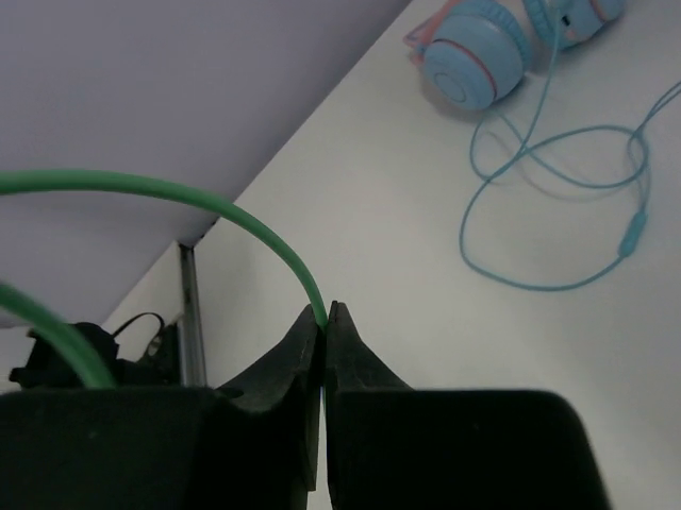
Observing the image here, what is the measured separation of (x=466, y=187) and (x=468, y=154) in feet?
0.111

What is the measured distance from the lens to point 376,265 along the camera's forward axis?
36.7 centimetres

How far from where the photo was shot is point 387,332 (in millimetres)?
326

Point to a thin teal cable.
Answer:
[553, 213]

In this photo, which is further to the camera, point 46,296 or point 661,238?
point 46,296

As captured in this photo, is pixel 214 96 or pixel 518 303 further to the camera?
pixel 214 96

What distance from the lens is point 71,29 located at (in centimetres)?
49.8

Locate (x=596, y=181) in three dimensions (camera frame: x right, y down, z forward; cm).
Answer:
(16.2, -4.9, 26.6)

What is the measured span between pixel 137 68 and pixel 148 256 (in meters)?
0.305

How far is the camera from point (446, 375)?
27.6cm

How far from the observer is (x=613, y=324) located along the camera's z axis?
224 millimetres

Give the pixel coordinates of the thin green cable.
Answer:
(213,207)

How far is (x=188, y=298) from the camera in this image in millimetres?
584

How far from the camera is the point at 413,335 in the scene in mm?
308

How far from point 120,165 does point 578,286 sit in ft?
1.986

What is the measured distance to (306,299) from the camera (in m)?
0.409

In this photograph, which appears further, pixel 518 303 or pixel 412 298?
pixel 412 298

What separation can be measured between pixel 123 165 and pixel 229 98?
0.599 feet

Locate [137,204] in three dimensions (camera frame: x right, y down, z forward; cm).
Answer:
(-31.8, -8.3, 65.0)
